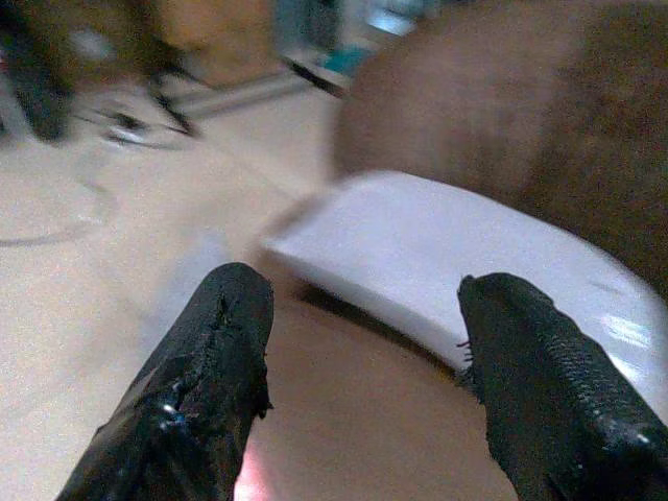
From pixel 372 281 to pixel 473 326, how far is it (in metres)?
0.35

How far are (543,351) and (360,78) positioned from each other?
2.045 ft

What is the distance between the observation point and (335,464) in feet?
1.40

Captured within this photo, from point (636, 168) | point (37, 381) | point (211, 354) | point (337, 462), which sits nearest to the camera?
point (211, 354)

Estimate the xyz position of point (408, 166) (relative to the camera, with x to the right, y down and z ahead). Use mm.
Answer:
(115, -129, 661)

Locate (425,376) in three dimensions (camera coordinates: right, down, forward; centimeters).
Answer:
(10.1, 14.3, 47.8)

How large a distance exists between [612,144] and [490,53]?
0.21m

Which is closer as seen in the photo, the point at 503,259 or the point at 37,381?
the point at 503,259

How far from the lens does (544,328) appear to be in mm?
72

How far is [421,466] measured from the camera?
0.42 metres

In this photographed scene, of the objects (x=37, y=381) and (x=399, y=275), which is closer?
(x=399, y=275)

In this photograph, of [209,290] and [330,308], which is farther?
[330,308]

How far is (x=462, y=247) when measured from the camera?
0.45 m

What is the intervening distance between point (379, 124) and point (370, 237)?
242mm

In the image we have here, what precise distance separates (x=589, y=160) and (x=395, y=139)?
26.9 cm

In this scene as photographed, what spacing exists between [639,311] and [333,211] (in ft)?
1.08

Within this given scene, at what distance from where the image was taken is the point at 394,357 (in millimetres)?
492

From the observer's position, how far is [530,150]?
626mm

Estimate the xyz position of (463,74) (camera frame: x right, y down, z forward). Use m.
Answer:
(0.186, -0.253, 0.610)

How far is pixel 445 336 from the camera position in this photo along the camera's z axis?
42.0 centimetres

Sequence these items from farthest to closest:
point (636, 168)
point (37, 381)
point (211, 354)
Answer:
1. point (37, 381)
2. point (636, 168)
3. point (211, 354)

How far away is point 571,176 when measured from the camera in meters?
0.60

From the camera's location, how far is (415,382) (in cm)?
47.2
